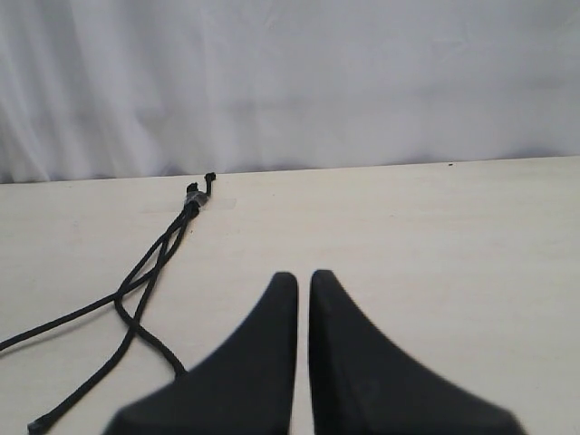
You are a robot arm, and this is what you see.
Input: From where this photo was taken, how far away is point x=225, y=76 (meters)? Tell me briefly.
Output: From the viewpoint of this photo, point x=225, y=76 is 0.677 m away.
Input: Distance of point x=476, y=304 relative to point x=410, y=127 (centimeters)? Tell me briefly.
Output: Going straight from point x=410, y=127 to point x=476, y=304 covers 34.9 cm.
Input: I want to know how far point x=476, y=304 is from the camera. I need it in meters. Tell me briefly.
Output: From the viewpoint of this photo, point x=476, y=304 is 0.420 m away.
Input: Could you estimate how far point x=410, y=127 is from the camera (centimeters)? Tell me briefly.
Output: Point x=410, y=127 has a depth from the camera of 69.7 cm.
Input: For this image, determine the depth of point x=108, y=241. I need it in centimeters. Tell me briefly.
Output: The range from the camera to point x=108, y=241 is 59.4 cm.
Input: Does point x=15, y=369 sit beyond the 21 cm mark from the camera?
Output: yes
